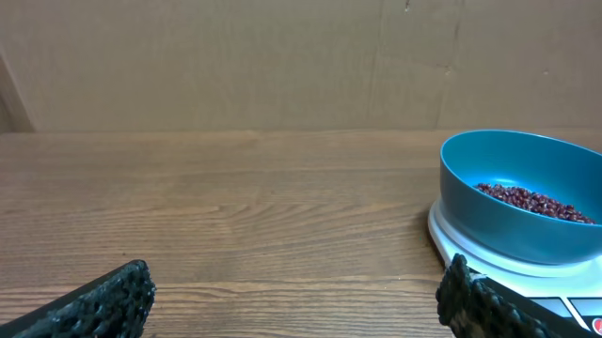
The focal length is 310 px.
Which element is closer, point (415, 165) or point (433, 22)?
point (415, 165)

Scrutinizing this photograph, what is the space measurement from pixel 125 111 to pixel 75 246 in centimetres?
33.4

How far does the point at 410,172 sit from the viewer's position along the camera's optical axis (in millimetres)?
473

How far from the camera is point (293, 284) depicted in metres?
0.291

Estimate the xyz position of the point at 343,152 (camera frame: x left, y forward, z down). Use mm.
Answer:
(-72, 528, -31)

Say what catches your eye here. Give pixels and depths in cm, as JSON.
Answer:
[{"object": "plain cardboard wall", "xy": [281, 65], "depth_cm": 55.5}]

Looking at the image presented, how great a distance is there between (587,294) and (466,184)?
0.463ft

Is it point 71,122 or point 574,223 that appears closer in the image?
point 574,223

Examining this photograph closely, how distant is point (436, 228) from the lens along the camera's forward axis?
32.7 centimetres

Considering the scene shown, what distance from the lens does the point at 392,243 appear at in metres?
0.338

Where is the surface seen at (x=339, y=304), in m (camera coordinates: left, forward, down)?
(-0.033, 0.272, 0.120)

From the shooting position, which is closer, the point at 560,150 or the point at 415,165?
the point at 560,150

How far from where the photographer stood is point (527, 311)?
0.211 ft

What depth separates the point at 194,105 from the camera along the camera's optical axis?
585mm

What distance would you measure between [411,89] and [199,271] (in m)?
0.497

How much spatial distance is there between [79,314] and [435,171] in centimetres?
48.5

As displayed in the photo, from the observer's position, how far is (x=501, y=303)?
71 millimetres

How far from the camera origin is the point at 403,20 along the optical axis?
527 millimetres
